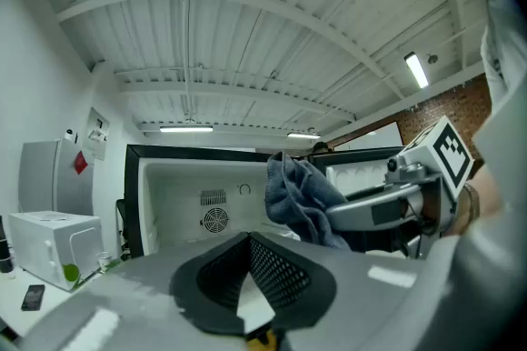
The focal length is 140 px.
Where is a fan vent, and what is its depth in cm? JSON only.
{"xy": [216, 219], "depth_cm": 42.3}
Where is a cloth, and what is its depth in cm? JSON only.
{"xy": [299, 194], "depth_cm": 14.0}
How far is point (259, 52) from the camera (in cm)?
161.3
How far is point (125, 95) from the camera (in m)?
1.977
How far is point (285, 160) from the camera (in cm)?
16.1
